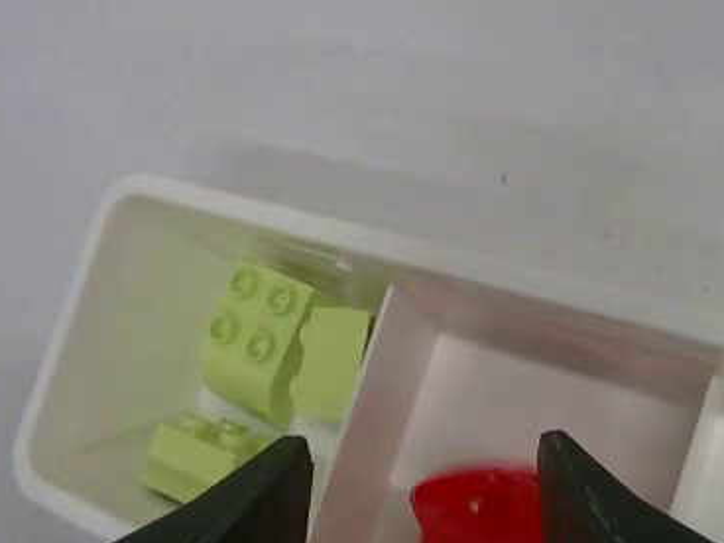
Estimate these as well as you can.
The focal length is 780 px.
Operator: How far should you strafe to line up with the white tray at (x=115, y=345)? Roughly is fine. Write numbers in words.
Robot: ten centimetres to the left
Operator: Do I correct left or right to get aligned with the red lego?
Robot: right
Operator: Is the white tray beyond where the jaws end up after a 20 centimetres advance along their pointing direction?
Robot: no
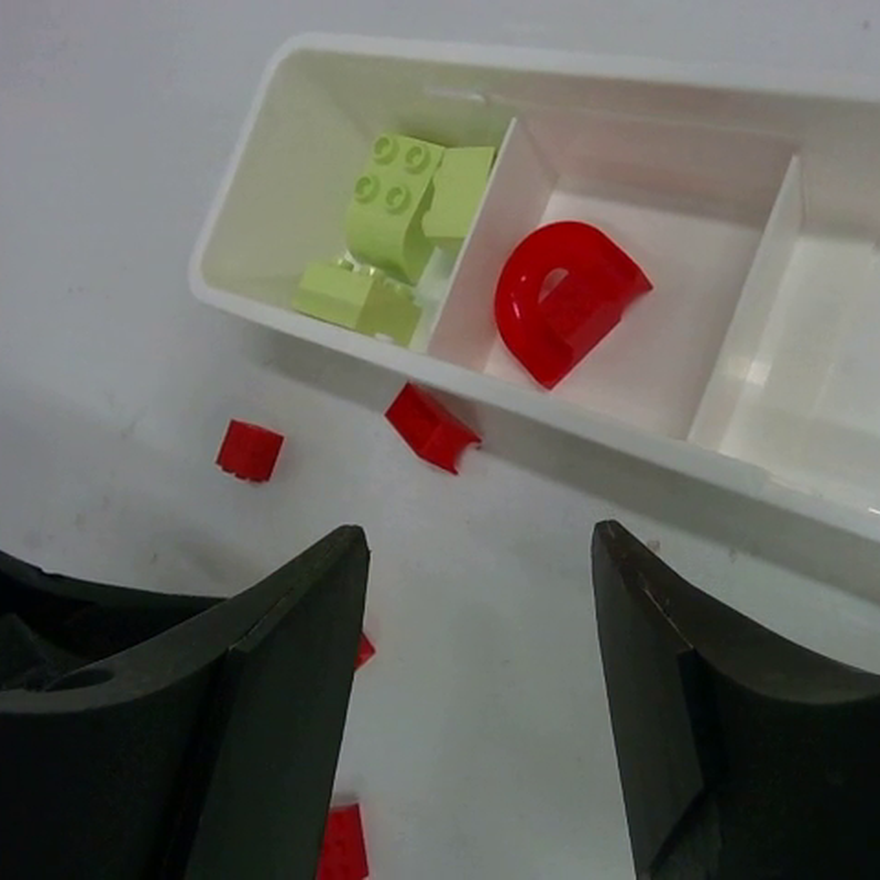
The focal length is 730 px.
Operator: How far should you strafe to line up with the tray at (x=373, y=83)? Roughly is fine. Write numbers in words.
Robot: four centimetres to the left
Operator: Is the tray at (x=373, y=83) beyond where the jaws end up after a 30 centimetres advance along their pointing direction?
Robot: no
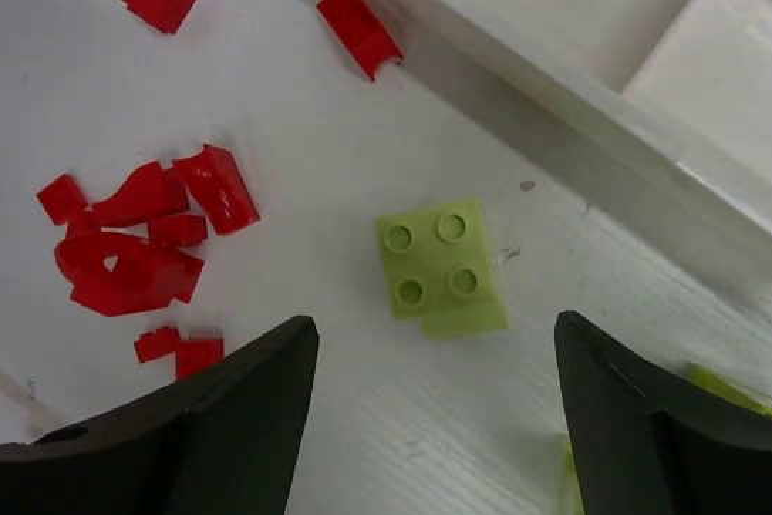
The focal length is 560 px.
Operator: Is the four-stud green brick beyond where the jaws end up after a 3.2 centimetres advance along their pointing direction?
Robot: no
